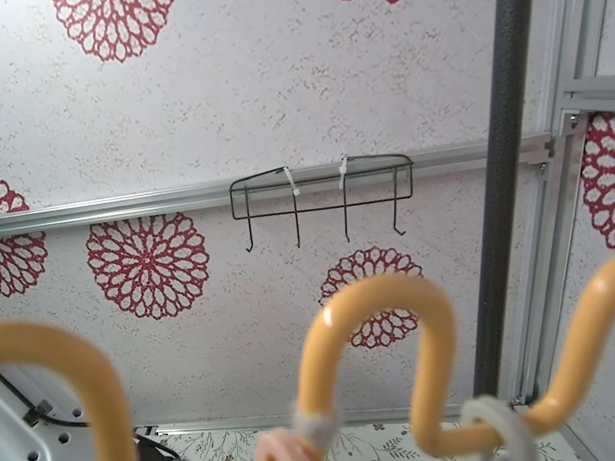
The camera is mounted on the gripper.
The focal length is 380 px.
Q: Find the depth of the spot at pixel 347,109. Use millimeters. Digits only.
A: 559
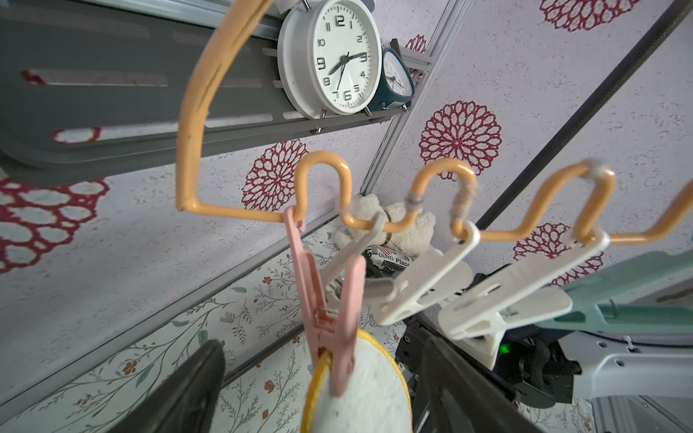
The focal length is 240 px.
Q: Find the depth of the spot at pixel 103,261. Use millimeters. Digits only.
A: 295
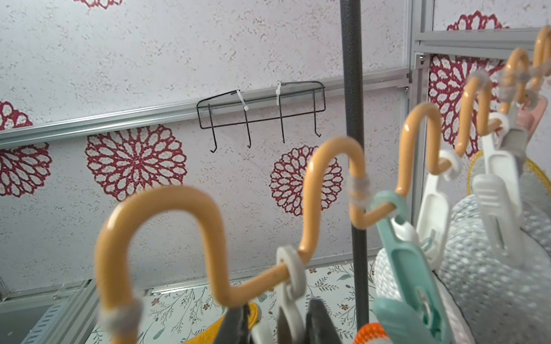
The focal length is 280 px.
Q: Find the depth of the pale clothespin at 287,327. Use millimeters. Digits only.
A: 86
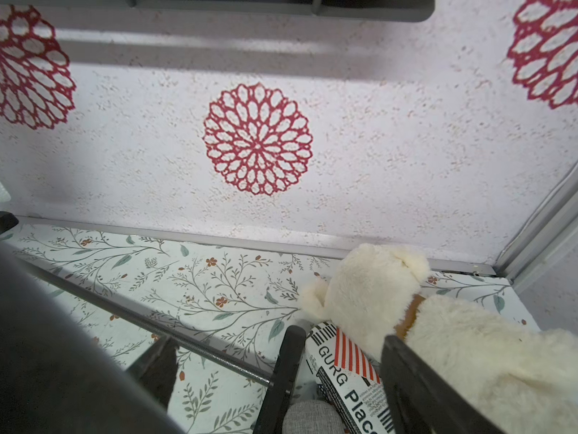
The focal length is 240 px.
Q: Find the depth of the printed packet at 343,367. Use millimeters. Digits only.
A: 276
